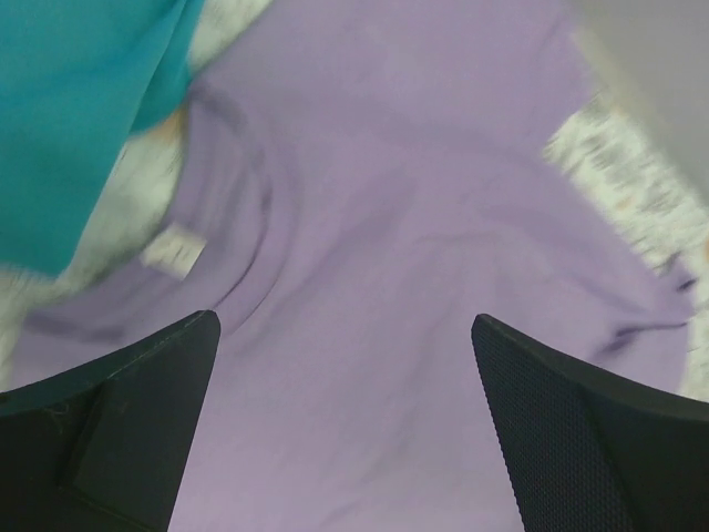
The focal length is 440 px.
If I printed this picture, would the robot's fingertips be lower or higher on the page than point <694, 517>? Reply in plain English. The robot's fingertips are higher in the picture.
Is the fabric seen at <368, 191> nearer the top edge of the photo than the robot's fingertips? Yes.
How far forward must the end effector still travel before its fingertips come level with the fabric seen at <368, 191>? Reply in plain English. That'd be 17.2 cm.
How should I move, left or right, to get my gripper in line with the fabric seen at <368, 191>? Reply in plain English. For the fabric seen at <368, 191>, it's right.
